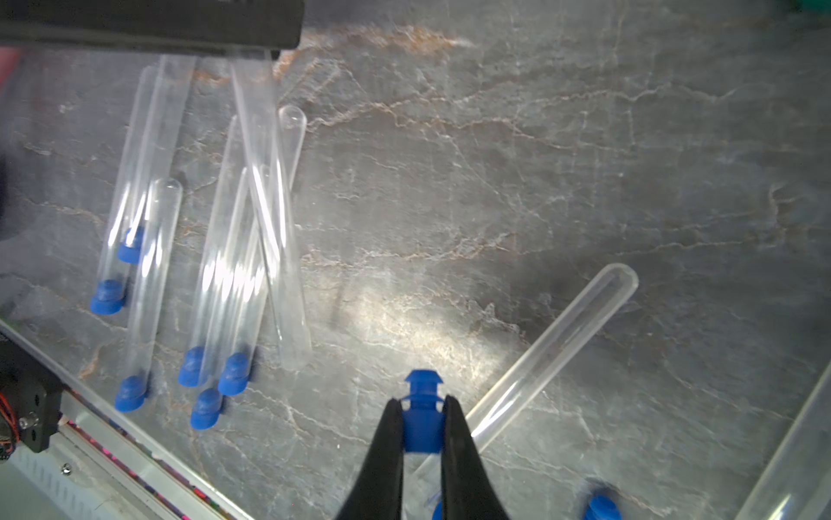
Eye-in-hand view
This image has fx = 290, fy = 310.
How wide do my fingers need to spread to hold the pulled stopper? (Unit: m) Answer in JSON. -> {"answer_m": 0.011}
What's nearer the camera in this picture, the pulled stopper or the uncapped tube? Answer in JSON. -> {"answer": "pulled stopper"}
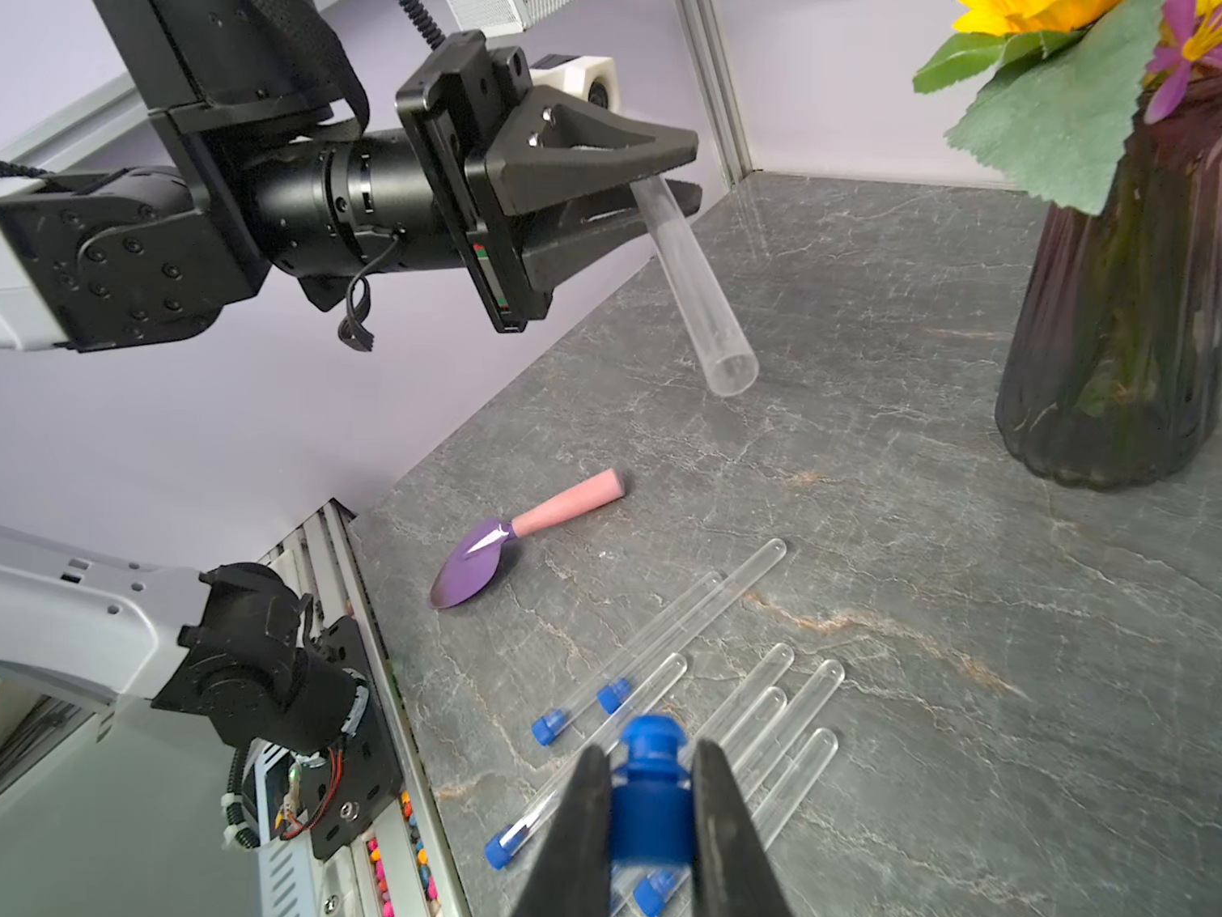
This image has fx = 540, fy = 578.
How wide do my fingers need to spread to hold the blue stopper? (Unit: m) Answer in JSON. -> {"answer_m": 0.011}
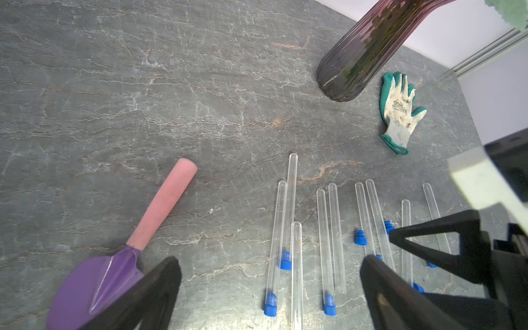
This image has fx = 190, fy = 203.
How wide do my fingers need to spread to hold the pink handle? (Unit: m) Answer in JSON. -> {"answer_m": 0.023}
